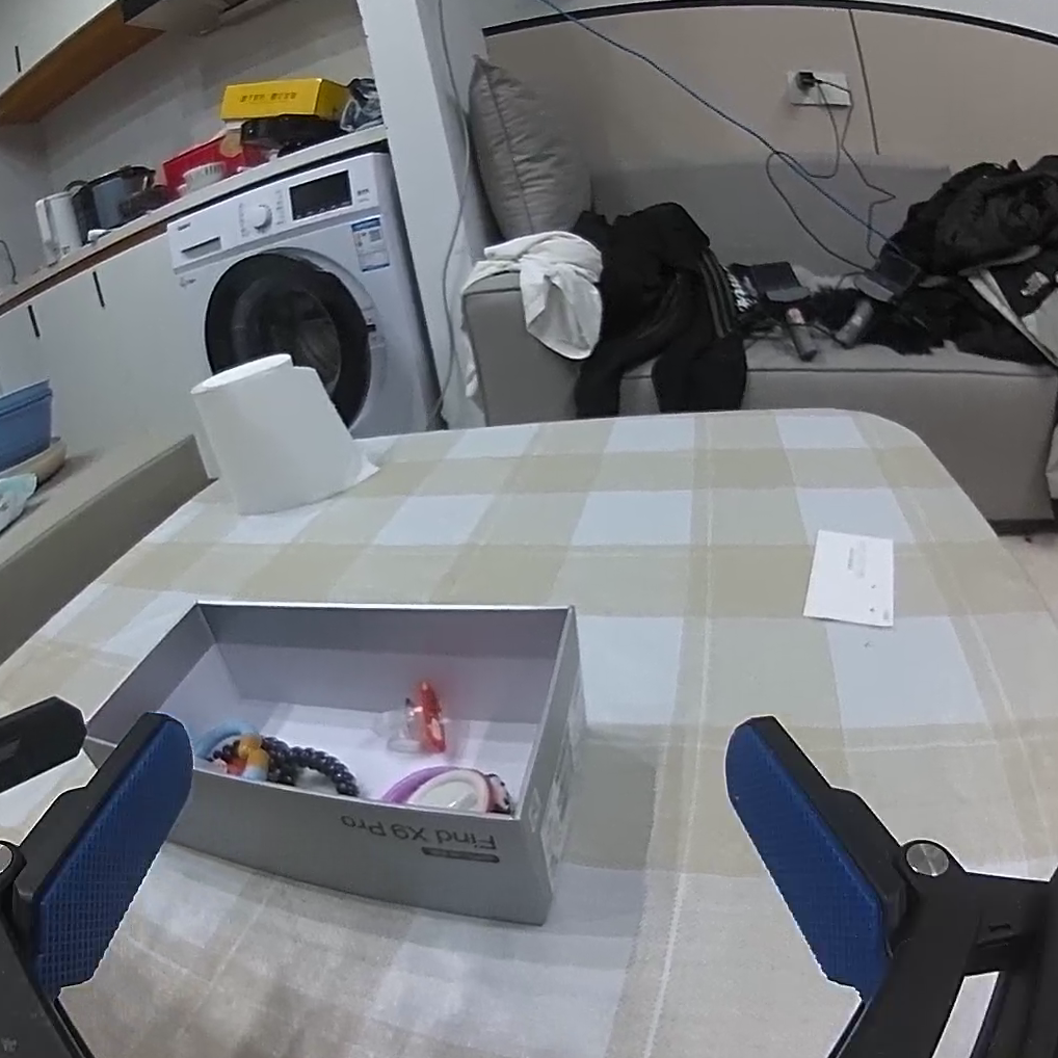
Sweeping across the image from its left edge, which of the white paper card located at (x=850, y=588) or the toilet paper roll would the gripper draw level with first?
a: the white paper card
b: the toilet paper roll
-> b
Which direction, right or left as seen by the camera, moves the toilet paper roll horizontally farther from the white paper card located at (x=850, y=588)?
a: right
b: left
-> b
If a flash went off at the camera, which object would its light reach last, the white paper card located at (x=850, y=588) or the toilet paper roll?
a: the white paper card
b: the toilet paper roll
-> b
Of the statements the toilet paper roll is nearer or the white paper card located at (x=850, y=588) is nearer, regarding closeness to the lens, which one holds?
a: the white paper card is nearer
b: the toilet paper roll is nearer
-> a
